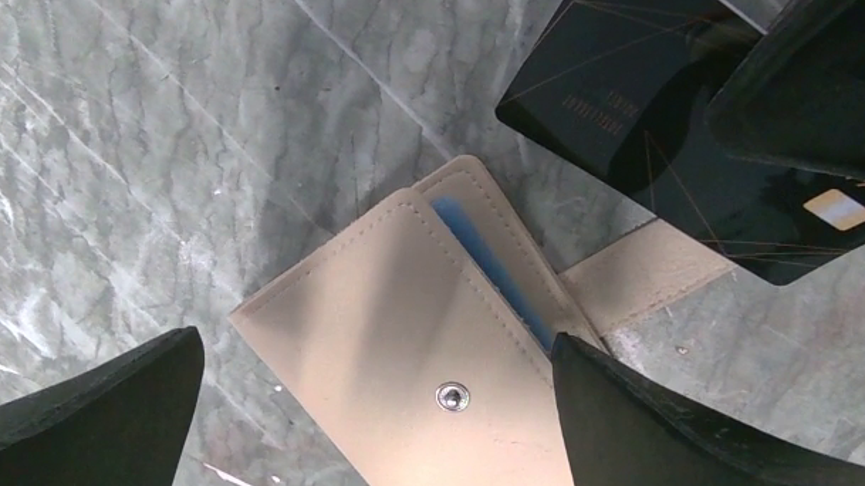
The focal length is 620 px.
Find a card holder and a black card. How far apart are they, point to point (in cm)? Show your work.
Card holder: at (384, 323), depth ~ 16.3 cm
Black card: at (644, 44), depth ~ 12.4 cm
Difference in the image plane ~ 8.1 cm
Depth difference = 16.3 - 12.4 = 3.9 cm
Distance = sqrt(difference in the image plane**2 + depth difference**2) = sqrt(8.1**2 + 3.9**2) = 9.0 cm
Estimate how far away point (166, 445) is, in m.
0.12
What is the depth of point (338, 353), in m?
0.17
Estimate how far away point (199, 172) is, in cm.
17.1
